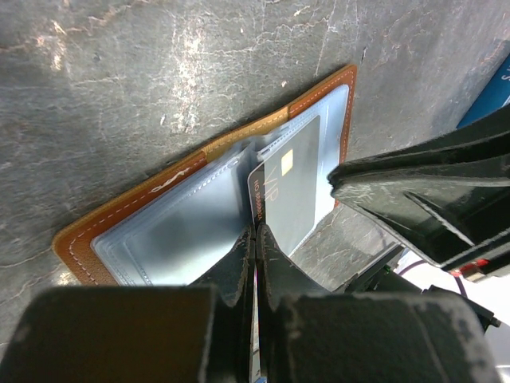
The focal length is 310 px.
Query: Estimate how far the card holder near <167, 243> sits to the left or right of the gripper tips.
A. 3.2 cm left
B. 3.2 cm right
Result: A
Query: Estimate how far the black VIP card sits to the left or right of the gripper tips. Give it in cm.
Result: 1.3 cm right.
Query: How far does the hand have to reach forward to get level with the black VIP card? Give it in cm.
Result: 1.8 cm.
